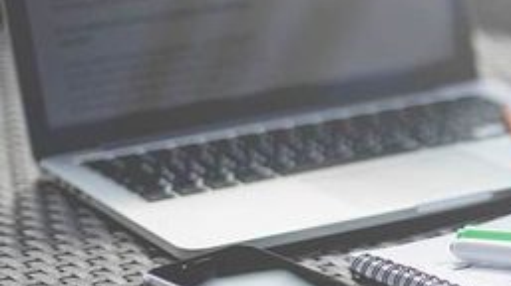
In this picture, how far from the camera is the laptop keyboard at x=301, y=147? 1.28 m.
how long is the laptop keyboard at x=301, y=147 0.25 m.
